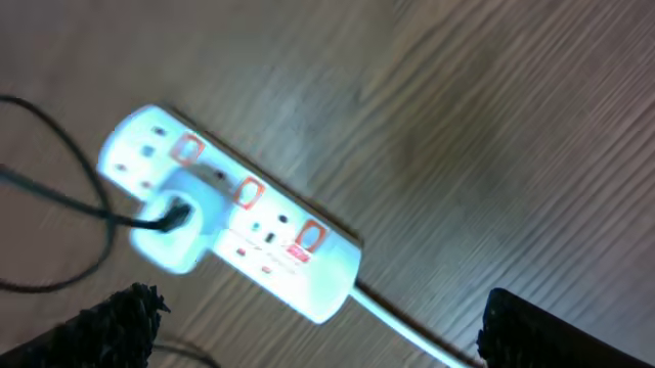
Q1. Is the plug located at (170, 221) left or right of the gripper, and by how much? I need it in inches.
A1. Left by 4 inches

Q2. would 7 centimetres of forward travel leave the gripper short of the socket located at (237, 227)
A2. Yes

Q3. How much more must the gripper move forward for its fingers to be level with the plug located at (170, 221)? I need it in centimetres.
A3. ~10 centimetres

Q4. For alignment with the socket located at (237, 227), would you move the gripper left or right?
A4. Left

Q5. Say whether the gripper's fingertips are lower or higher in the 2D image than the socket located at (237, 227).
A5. Lower

